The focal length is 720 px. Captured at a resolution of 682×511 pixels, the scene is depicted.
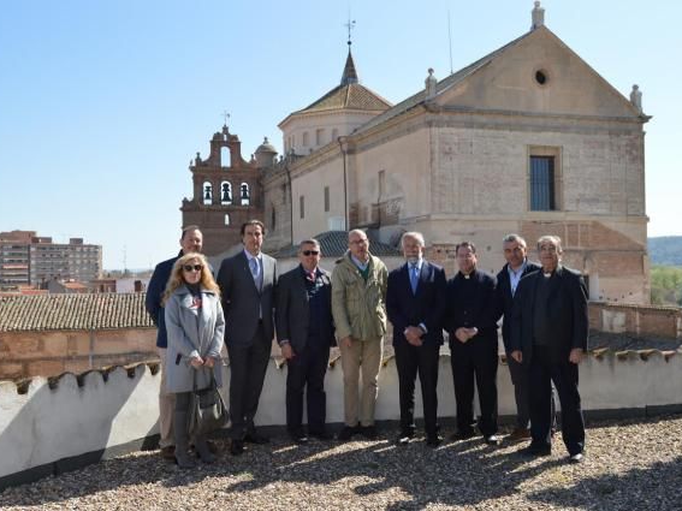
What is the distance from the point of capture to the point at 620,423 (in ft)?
27.1

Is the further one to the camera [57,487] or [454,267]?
[454,267]

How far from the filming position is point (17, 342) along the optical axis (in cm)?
2939

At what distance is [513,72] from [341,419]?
16884mm

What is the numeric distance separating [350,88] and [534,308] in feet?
102

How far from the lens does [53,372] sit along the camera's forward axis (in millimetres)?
29567

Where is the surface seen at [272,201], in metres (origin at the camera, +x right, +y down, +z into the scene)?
(-3.64, -2.88, 38.42)

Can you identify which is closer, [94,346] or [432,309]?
[432,309]

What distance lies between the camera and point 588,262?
22744mm

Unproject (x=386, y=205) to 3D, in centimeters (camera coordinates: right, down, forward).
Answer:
(153, -169, 2411)

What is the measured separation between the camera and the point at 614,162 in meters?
23.2

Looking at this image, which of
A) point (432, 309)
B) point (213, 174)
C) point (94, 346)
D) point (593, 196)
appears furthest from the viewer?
point (213, 174)

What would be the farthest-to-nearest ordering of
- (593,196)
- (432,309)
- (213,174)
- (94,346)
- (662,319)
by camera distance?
(213,174) > (94,346) > (593,196) > (662,319) > (432,309)

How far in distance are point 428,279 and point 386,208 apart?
16846 millimetres

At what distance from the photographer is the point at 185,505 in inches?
221

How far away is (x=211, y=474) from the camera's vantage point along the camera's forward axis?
6.36 m

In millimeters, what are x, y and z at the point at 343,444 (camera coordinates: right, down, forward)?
(25, 1916, 7332)

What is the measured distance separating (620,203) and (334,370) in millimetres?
18071

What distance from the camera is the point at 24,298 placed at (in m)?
32.7

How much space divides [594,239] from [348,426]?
1745cm

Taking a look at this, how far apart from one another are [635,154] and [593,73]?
298 cm

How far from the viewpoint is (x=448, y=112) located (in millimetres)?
21388

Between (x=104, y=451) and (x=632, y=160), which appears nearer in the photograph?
(x=104, y=451)
